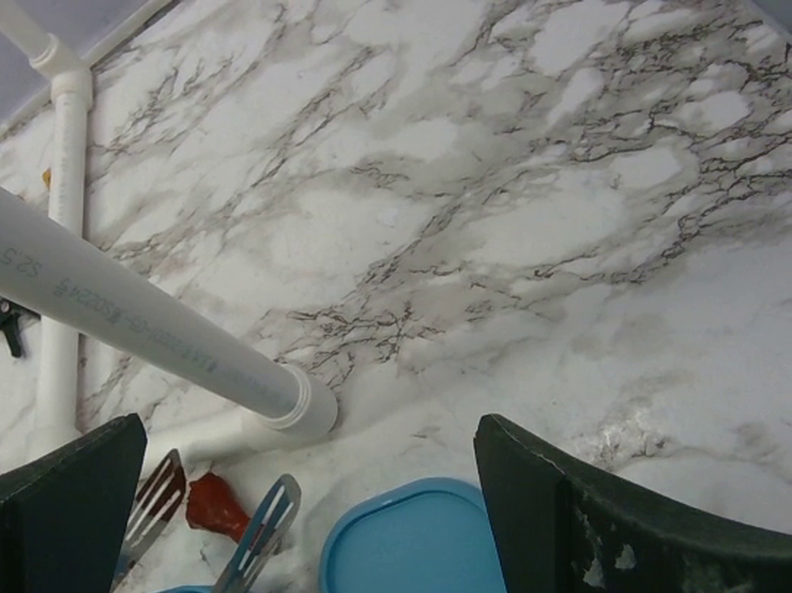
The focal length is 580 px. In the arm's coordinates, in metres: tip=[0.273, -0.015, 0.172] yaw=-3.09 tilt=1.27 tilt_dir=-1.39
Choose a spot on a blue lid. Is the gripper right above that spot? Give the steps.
Blue lid: at (414, 590)
Going straight down, the gripper lands at: (447, 496)
Gap right in the picture: about -0.020 m
Gap up in the picture: about -0.042 m
Picture right, in the arm's axes = (cos(yaw), sin(yaw)) = (cos(-3.09), sin(-3.09)) = (-0.999, -0.052)
Picture up, in the arm's axes = (-sin(yaw), cos(yaw)) = (0.052, -0.999)
Move = gap right * picture right + gap up * picture up = -0.020 * (-0.999, -0.052) + (-0.042) * (0.052, -0.999) = (0.018, 0.043) m
Target = tip + move = (0.273, -0.015) + (0.018, 0.043) = (0.291, 0.028) m
Length of the move = sqrt(0.018^2 + 0.043^2) = 0.047 m
Lined up (within 0.02 m)? 0.047 >= 0.02, so no
